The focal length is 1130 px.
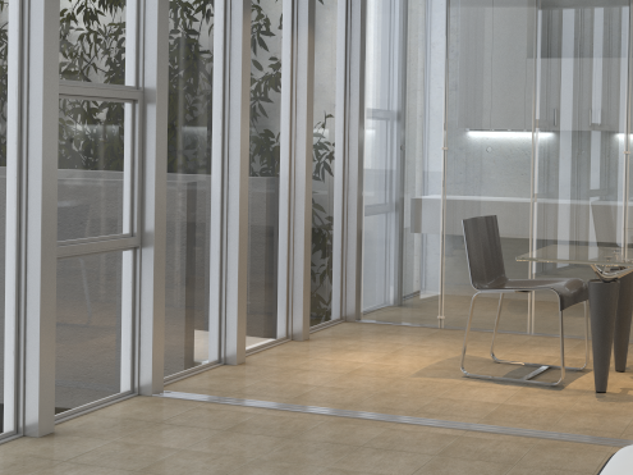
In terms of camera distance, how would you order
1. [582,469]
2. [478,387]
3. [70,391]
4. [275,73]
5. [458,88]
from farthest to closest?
[458,88], [275,73], [478,387], [70,391], [582,469]

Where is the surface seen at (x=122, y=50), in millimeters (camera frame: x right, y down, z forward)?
(-996, -965, 5918)

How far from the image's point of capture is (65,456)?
198 inches

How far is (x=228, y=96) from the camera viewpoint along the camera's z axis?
22.5 ft

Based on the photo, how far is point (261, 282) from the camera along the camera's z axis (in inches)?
294

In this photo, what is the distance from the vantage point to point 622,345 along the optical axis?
675cm

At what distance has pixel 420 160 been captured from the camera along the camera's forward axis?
27.3 ft

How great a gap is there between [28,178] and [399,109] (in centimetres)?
372

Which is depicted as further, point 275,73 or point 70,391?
point 275,73

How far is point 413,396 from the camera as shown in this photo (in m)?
6.15

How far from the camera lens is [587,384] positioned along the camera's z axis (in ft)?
21.1

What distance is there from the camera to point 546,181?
26.1 feet

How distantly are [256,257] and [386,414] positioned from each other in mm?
1969

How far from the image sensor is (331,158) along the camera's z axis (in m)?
8.37

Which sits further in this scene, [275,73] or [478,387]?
[275,73]

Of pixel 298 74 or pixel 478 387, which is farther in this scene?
pixel 298 74

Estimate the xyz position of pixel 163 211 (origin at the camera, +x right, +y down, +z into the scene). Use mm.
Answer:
(-810, -140, 6144)

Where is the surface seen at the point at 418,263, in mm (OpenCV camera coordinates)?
(759, 189, 8386)

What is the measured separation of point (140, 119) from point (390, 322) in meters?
3.16

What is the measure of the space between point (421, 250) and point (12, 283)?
3762 millimetres

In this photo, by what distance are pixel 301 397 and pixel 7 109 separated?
2145 mm

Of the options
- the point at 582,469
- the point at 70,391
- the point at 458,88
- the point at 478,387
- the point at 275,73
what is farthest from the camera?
the point at 458,88

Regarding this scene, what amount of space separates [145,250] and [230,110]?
1191 mm
